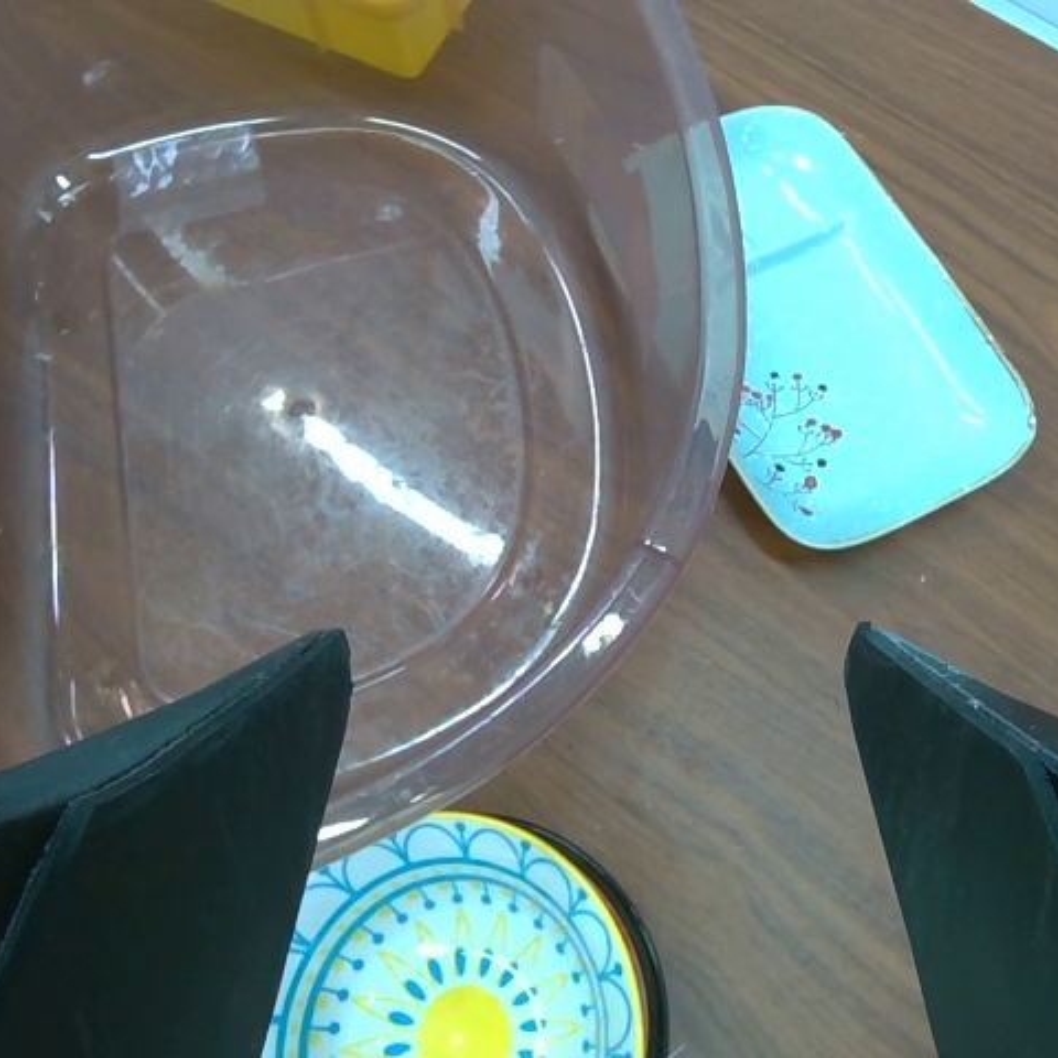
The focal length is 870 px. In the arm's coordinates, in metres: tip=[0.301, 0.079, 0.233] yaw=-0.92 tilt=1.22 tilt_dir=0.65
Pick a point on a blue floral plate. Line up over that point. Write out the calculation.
Blue floral plate: at (457, 937)
Spot straight below the gripper: (601, 766)
Error right in the image: about -0.046 m
Error up in the image: about -0.060 m
Image right, in the arm's axes = (cos(yaw), sin(yaw)) = (cos(-0.92), sin(-0.92)) = (0.606, -0.796)
Image up, in the arm's axes = (-sin(yaw), cos(yaw)) = (0.796, 0.606)
Move = error right * image right + error up * image up = -0.046 * (0.606, -0.796) + (-0.060) * (0.796, 0.606) = (-0.076, 0.000) m
Target = tip + move = (0.301, 0.079) + (-0.076, 0.000) = (0.225, 0.079) m
Distance to move = sqrt((-0.076)^2 + 0.000^2) = 0.076 m
Lined up to begin with (within 0.02 m)? 0.076 >= 0.02, so no
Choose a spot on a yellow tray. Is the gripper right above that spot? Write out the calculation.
Yellow tray: at (393, 34)
Spot straight below the gripper: (601, 766)
Error right in the image: about -0.109 m
Error up in the image: about 0.361 m
Image right, in the arm's axes = (cos(yaw), sin(yaw)) = (cos(-0.92), sin(-0.92)) = (0.606, -0.796)
Image up, in the arm's axes = (-sin(yaw), cos(yaw)) = (0.796, 0.606)
Move = error right * image right + error up * image up = -0.109 * (0.606, -0.796) + 0.361 * (0.796, 0.606) = (0.221, 0.306) m
Target = tip + move = (0.301, 0.079) + (0.221, 0.306) = (0.522, 0.385) m
Distance to move = sqrt(0.221^2 + 0.306^2) = 0.377 m
Lined up (within 0.02 m)? 0.377 >= 0.02, so no
